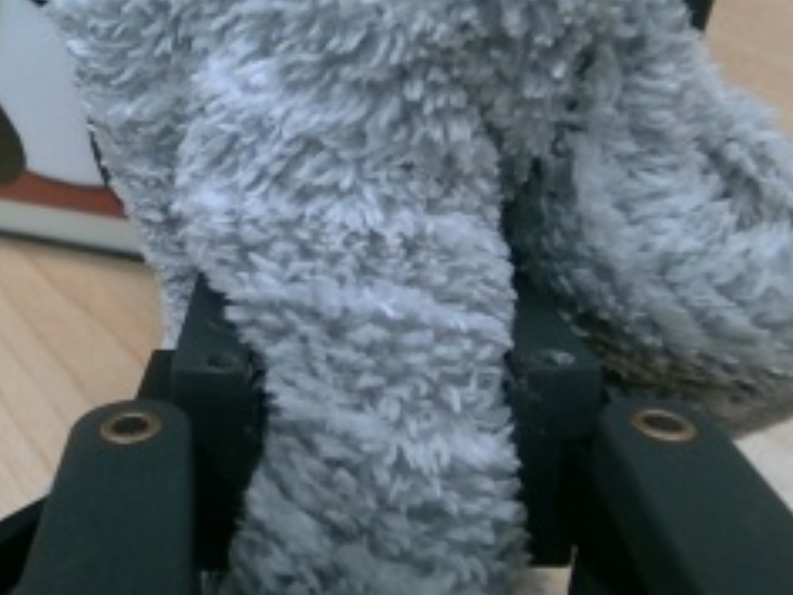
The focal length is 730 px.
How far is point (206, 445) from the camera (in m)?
0.08
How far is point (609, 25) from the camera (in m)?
0.07
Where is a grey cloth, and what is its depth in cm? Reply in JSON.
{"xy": [391, 206], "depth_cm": 7.7}
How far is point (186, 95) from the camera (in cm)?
8.4
